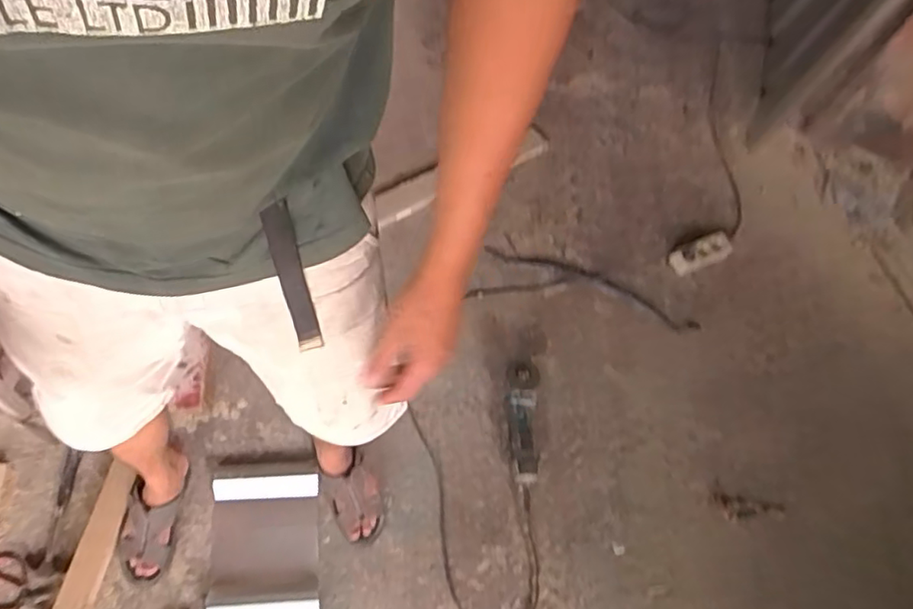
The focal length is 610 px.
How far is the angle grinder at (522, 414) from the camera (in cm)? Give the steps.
Edge pixels: (522, 360), (521, 484)
True size ~ 28.1 cm
Apparent size = sqrt((522 - 521)**2 + (484 - 360)**2) = 124 px
Depth = focal length * true size / apparent size = 610 * 28.1 / 124 = 138.2 cm
